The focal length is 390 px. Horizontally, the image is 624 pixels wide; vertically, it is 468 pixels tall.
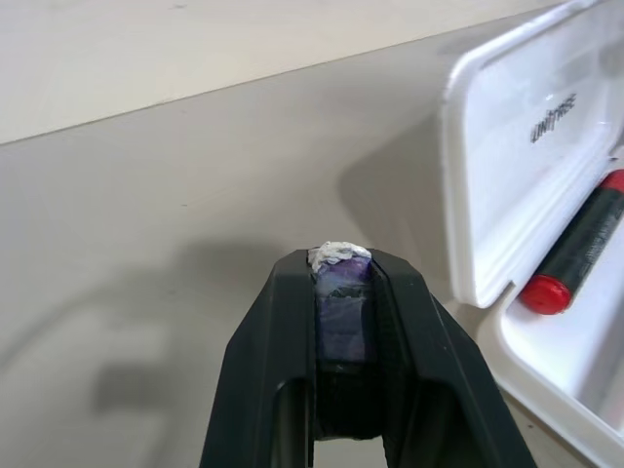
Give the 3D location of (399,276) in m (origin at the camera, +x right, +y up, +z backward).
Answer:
(0.017, -0.008, -0.076)

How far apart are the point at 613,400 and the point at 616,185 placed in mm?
116

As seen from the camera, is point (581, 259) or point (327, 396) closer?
point (327, 396)

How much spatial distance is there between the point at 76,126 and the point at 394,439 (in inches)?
9.66

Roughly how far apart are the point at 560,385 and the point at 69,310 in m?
0.184

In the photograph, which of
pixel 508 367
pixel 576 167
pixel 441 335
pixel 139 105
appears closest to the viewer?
pixel 441 335

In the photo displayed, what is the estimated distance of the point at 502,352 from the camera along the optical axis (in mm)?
135

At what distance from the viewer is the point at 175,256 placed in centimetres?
16.8

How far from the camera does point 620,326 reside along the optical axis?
15.7 centimetres

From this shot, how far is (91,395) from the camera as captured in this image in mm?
127

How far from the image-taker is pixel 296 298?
0.229 ft

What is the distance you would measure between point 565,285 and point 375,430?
0.118 m

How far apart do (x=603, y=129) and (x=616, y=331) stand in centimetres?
12.6

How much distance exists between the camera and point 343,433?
6.8 cm

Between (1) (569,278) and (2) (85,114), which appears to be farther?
(2) (85,114)

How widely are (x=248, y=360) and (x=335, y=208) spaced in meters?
0.141

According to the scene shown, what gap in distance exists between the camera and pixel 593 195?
0.192 metres

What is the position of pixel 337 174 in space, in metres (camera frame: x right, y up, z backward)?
(0.014, 0.034, -0.214)

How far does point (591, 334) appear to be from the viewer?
0.500 feet

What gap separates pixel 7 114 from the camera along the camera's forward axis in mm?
221

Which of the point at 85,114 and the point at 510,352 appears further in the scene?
the point at 85,114

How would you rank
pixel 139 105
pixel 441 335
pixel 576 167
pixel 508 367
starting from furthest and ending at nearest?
pixel 139 105, pixel 576 167, pixel 508 367, pixel 441 335

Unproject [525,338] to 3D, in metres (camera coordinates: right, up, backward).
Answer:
(0.083, -0.040, -0.148)
